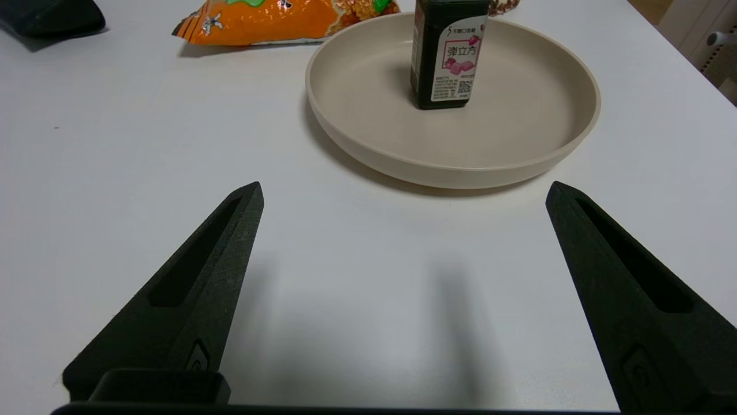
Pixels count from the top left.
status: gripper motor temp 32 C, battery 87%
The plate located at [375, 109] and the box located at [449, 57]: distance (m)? 0.066 metres
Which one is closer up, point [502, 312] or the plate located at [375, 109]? point [502, 312]
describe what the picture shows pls A black two-fingered gripper is open over a white table, with a dark labelled box standing in a shallow beige dish and an orange packet lying beside it.
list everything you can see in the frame A round beige plate, a dark box with a white and pink label, a shiny orange snack packet, a black object at the top left, part of something brown at the top edge, and two black gripper fingers.
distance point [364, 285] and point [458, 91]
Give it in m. 0.173 metres
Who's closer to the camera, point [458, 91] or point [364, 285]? point [364, 285]
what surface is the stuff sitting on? A smooth white tabletop
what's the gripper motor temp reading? 32 C
